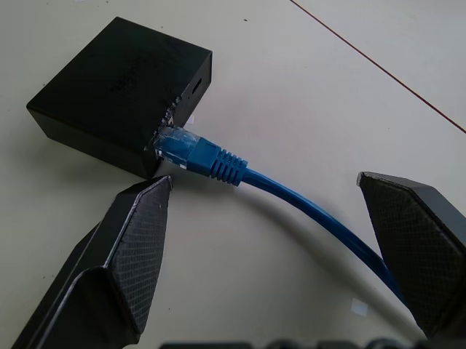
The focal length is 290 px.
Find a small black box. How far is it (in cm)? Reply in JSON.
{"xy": [138, 79], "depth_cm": 10.4}
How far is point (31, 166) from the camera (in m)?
0.10
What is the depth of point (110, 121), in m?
0.09
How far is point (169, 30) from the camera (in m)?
0.15
